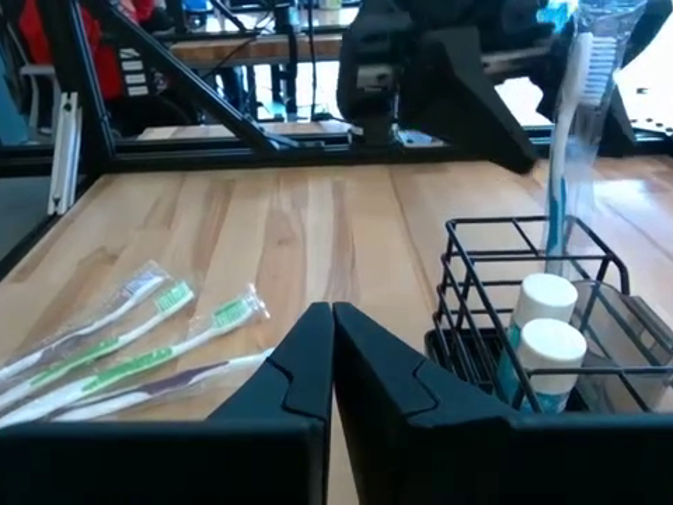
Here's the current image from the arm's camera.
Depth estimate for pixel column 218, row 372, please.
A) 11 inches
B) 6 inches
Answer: A) 11 inches
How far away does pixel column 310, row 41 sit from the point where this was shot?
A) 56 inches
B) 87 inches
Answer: A) 56 inches
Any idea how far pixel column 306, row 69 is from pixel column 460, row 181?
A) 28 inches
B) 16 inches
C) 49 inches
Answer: C) 49 inches
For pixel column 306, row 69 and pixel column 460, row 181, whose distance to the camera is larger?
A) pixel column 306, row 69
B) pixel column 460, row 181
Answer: A) pixel column 306, row 69
